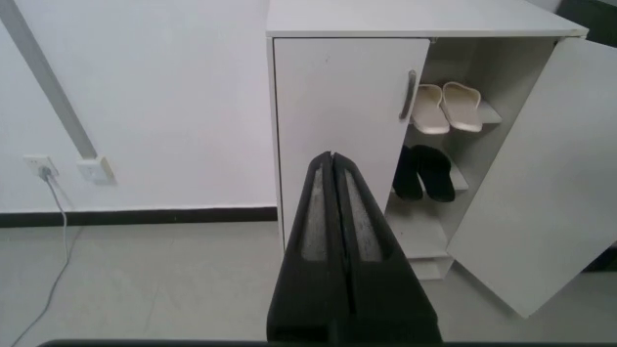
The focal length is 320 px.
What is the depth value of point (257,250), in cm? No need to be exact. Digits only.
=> 111
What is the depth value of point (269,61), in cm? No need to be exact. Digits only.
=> 50
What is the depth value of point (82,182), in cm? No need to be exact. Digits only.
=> 103
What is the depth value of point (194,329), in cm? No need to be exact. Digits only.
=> 92
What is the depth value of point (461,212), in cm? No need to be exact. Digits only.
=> 90
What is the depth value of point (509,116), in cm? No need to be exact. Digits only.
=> 70
